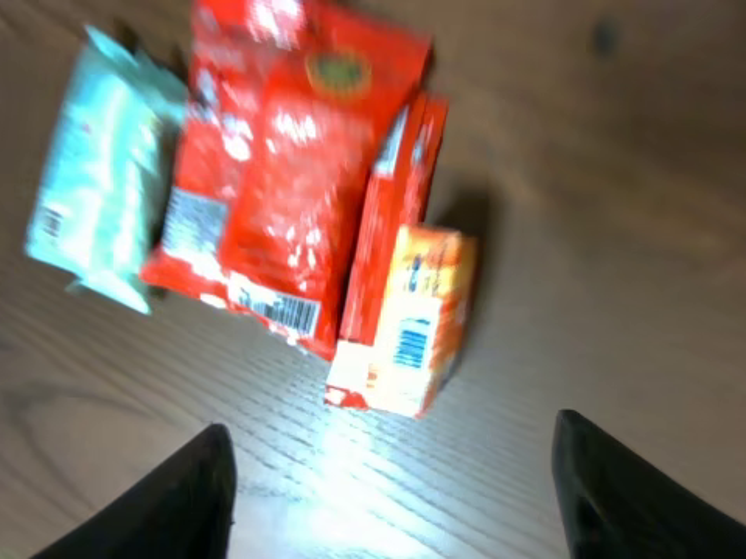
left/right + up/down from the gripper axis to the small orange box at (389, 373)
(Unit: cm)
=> 0.2 cm right and 4.6 cm down.
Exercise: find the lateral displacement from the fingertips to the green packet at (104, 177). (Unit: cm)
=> 14.2 cm left.
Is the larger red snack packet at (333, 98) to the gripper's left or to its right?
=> Left.
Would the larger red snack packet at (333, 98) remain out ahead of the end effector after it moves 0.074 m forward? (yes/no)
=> Yes.
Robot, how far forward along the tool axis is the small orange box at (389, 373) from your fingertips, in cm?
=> 9.4 cm.
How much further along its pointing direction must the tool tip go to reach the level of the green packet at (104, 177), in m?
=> 0.180 m.
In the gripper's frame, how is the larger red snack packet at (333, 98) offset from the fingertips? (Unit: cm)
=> 2.2 cm left, 5.1 cm up and 16.1 cm forward.
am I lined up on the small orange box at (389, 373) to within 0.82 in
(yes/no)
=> No.
